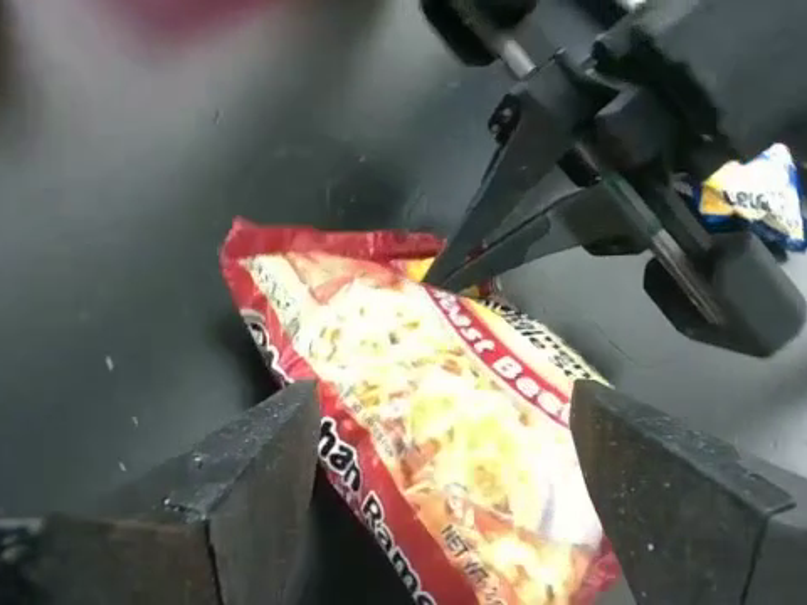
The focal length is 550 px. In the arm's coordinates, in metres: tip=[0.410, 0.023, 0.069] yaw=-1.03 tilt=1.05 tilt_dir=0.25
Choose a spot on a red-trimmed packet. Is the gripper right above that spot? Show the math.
Red-trimmed packet: pixel (448, 377)
Going straight down, the gripper lands at: (391, 448)
Gap right in the image ≈ 0.015 m
Gap up in the image ≈ 0.020 m
Image right, in the arm's axes = (cos(yaw), sin(yaw)) = (cos(-1.03), sin(-1.03)) = (0.515, -0.857)
Image up, in the arm's axes = (-sin(yaw), cos(yaw)) = (0.857, 0.515)
Move = gap right · image right + gap up · image up = 0.015 · (0.515, -0.857) + 0.020 · (0.857, 0.515) = (0.025, -0.003) m
Target = tip + move = (0.410, 0.023) + (0.025, -0.003) = (0.435, 0.020) m
Distance to move = √(0.025² + (-0.003)²) = 0.025 m
Lined up (within 0.02 m)? 0.025 ≥ 0.02, so no
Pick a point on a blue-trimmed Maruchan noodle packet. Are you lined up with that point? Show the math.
Blue-trimmed Maruchan noodle packet: pixel (750, 194)
Going straight down, the gripper lands at: (391, 448)
Gap right in the image ≈ 0.241 m
Gap up in the image ≈ 0.203 m
Image right, in the arm's axes = (cos(yaw), sin(yaw)) = (cos(-1.03), sin(-1.03)) = (0.515, -0.857)
Image up, in the arm's axes = (-sin(yaw), cos(yaw)) = (0.857, 0.515)
Move = gap right · image right + gap up · image up = 0.241 · (0.515, -0.857) + 0.203 · (0.857, 0.515) = (0.298, -0.102) m
Target = tip + move = (0.410, 0.023) + (0.298, -0.102) = (0.708, -0.079) m
Distance to move = √(0.298² + (-0.102)²) = 0.315 m
Lined up (within 0.02 m)? 0.315 ≥ 0.02, so no
